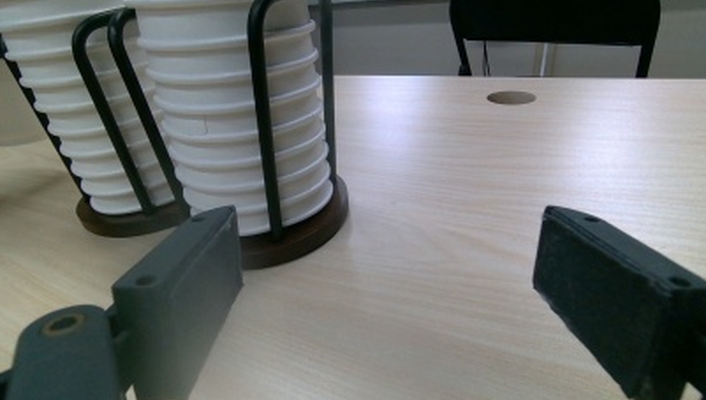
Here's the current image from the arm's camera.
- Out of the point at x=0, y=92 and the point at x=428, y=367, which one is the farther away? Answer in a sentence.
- That's the point at x=0, y=92.
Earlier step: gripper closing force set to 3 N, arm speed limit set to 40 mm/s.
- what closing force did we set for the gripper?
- The gripper closing force was set to 3 N.
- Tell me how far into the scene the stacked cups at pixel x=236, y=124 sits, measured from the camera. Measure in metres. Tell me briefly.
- 0.178 metres from the camera.
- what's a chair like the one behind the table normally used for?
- It's normally used for sitting on.
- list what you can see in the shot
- Two stacks of ribbed cups in wire holders, a light wood-look table with a round hole in it, a chair, and the two gripper fingers.
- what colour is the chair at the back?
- The chair at the back is black.
